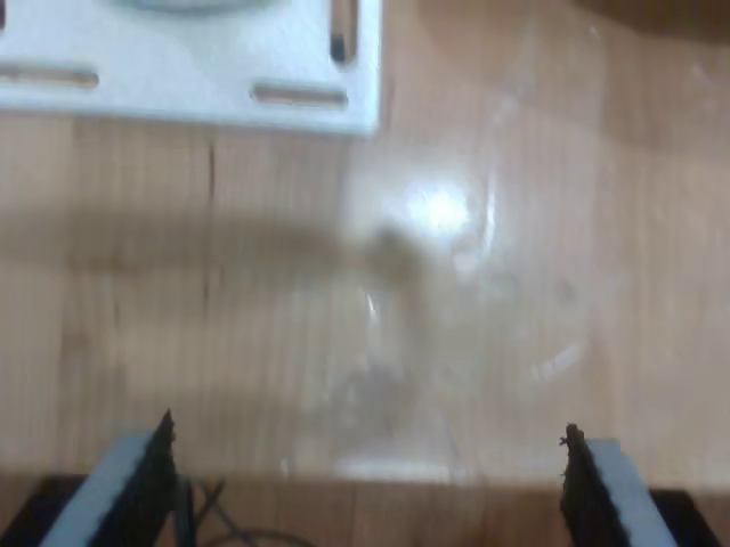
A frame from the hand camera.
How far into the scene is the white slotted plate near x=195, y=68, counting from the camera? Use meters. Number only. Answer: 0.219
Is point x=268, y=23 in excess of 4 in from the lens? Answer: yep
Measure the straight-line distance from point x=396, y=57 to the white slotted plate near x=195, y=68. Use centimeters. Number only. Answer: 6.4
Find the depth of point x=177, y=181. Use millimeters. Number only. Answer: 222
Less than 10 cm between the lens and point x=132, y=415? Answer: nope
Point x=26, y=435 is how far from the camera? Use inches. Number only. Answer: 8.5
